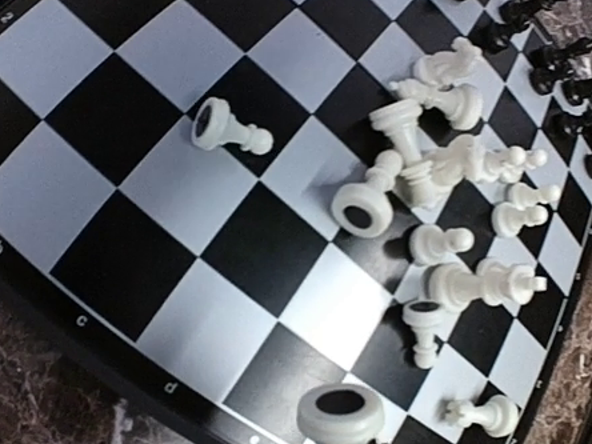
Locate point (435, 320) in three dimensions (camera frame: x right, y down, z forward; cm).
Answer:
(4.7, 3.4, 14.8)

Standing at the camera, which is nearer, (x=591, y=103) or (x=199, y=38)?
(x=199, y=38)

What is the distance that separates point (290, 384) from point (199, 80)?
0.333ft

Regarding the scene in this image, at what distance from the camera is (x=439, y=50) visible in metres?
0.189

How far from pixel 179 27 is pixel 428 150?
106mm

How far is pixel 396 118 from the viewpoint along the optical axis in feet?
0.505

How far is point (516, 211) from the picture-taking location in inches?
7.07

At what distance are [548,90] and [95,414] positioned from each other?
25.5cm

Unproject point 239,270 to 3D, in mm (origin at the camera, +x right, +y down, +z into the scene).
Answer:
(-17, 15, 138)

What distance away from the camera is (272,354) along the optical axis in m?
0.139

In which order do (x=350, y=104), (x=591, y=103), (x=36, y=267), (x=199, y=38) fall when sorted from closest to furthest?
(x=36, y=267) → (x=199, y=38) → (x=350, y=104) → (x=591, y=103)

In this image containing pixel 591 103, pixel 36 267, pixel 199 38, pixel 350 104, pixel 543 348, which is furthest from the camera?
pixel 591 103

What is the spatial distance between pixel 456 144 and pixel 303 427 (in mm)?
113

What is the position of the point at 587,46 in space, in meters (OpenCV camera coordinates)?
(0.155, -0.096, 0.199)

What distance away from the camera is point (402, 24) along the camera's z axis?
0.182m

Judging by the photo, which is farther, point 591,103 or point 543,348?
point 591,103

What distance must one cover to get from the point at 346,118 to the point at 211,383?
0.332 feet

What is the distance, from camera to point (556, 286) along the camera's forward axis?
202 mm

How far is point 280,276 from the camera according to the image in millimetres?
144

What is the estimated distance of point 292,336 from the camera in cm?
14.2

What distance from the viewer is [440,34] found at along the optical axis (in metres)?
0.191

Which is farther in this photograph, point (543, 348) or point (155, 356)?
point (543, 348)

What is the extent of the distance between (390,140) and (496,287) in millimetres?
67
